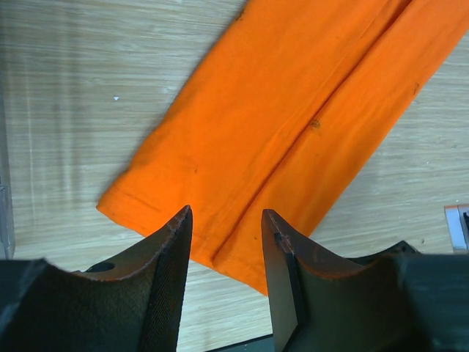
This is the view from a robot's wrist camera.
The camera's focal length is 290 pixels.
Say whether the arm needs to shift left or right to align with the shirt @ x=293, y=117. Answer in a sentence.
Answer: Pretty sure it's right.
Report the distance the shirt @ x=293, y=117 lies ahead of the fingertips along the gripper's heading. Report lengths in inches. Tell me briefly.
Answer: 6.1 in more.
